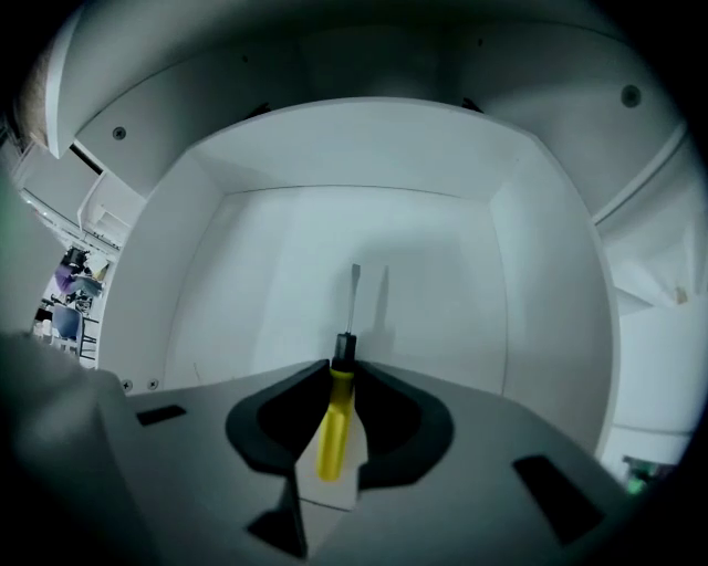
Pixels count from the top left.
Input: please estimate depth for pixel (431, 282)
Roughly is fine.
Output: 4 inches
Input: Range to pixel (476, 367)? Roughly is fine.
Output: 4 inches
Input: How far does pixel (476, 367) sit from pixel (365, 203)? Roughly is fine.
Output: 6 inches
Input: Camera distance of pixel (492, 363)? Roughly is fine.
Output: 4 inches
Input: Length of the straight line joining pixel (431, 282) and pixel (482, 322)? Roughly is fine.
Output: 2 inches
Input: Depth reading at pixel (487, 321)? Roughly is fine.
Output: 4 inches
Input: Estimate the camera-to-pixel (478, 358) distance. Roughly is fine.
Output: 4 inches
